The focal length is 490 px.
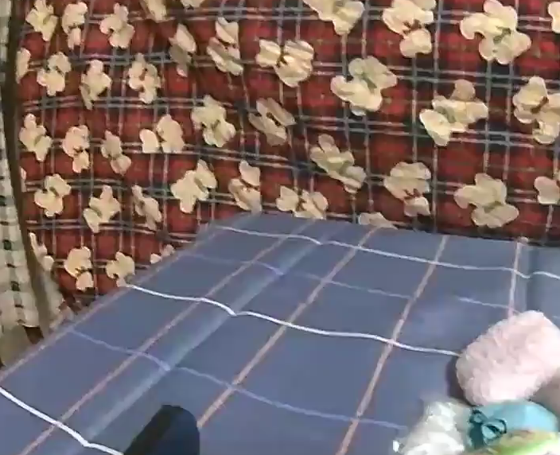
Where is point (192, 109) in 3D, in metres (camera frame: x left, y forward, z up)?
(0.133, 0.699, 0.173)

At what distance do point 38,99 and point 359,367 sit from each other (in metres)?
0.743

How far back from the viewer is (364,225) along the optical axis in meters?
0.622

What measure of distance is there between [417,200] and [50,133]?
631 mm

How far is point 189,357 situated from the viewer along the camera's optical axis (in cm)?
35.5

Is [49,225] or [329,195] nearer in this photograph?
[329,195]

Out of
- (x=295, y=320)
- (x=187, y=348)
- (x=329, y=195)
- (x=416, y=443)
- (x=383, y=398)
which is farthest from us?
(x=329, y=195)

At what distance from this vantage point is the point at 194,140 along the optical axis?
2.342ft

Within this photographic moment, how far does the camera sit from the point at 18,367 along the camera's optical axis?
0.339m

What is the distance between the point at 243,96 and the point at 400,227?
0.273 m

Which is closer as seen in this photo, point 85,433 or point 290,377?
point 85,433

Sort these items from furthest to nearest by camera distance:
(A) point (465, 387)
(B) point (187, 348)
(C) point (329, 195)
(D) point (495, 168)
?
1. (C) point (329, 195)
2. (D) point (495, 168)
3. (B) point (187, 348)
4. (A) point (465, 387)

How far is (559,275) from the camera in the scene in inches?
17.88

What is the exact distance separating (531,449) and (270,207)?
554mm

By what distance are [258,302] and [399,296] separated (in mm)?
131

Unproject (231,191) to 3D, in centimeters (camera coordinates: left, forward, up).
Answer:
(7.2, 71.6, 5.3)

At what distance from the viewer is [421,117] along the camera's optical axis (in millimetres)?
533

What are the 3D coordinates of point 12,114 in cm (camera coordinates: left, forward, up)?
(50.3, 78.4, 21.1)

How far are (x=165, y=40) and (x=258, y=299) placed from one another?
0.449m

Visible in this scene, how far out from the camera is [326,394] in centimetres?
30.8

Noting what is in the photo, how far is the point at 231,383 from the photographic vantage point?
32.3 cm

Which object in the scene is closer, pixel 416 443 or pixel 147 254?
pixel 416 443

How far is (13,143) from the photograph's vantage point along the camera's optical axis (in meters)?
0.794
